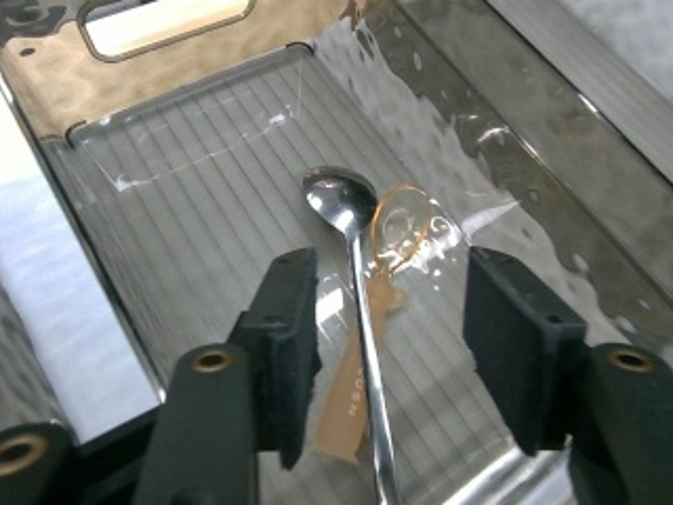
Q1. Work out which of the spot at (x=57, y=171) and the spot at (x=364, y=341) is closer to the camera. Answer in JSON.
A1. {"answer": "spot at (x=57, y=171)"}

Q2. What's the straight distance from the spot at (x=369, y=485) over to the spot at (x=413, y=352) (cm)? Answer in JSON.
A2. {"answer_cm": 5.9}

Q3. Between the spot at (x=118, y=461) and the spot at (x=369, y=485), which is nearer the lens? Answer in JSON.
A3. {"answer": "spot at (x=118, y=461)"}

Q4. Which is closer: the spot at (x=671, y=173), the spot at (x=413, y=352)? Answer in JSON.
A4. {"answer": "spot at (x=413, y=352)"}

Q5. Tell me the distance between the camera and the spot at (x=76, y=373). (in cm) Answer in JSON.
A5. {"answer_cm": 19.5}

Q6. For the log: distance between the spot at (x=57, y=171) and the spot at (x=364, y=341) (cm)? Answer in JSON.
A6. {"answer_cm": 12.9}

